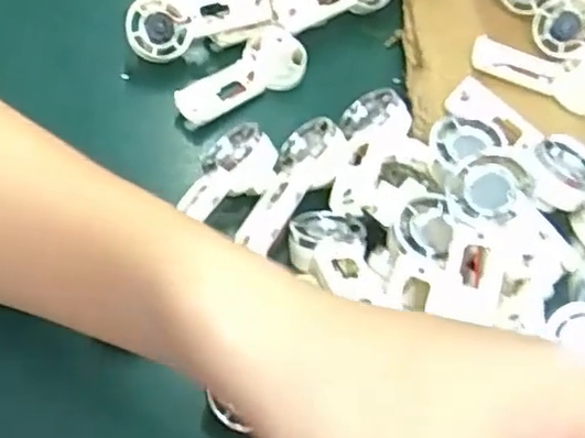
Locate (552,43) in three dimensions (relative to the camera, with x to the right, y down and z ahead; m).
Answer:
(0.176, -0.119, 0.465)

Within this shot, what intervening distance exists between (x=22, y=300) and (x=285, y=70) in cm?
23.7

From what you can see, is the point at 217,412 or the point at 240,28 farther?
the point at 240,28

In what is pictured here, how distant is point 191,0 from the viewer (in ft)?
1.41

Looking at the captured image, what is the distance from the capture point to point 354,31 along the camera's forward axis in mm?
474

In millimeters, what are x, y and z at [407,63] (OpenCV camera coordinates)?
(76, -104, 452)

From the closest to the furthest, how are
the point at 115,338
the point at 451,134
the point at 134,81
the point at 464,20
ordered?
the point at 115,338, the point at 451,134, the point at 134,81, the point at 464,20

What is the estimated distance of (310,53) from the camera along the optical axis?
0.46 meters

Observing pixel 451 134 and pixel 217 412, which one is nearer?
pixel 217 412

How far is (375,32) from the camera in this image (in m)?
0.47

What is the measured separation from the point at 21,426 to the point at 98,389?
0.121 feet

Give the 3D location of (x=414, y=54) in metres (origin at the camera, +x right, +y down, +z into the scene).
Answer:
(0.082, -0.110, 0.455)

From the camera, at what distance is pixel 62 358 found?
1.029 ft

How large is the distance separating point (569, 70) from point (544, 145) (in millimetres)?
97

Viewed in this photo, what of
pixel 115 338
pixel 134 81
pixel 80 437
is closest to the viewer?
pixel 115 338

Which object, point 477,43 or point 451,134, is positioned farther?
point 477,43

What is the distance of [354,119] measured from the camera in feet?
1.36

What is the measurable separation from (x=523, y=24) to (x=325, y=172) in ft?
0.69

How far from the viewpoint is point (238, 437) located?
313mm

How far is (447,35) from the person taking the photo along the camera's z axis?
18.34 inches

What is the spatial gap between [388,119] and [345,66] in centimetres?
8.3

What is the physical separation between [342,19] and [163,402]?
11.51 inches

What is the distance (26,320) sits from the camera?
0.31 metres
